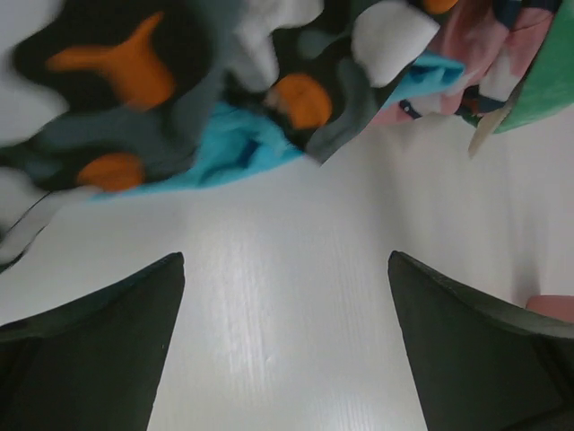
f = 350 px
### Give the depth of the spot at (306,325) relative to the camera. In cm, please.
28.0

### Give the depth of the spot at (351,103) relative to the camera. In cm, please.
14.3

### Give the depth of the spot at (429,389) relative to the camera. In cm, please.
10.5

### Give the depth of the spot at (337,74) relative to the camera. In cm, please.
13.9

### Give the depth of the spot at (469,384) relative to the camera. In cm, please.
8.0

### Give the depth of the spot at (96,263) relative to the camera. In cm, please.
19.9

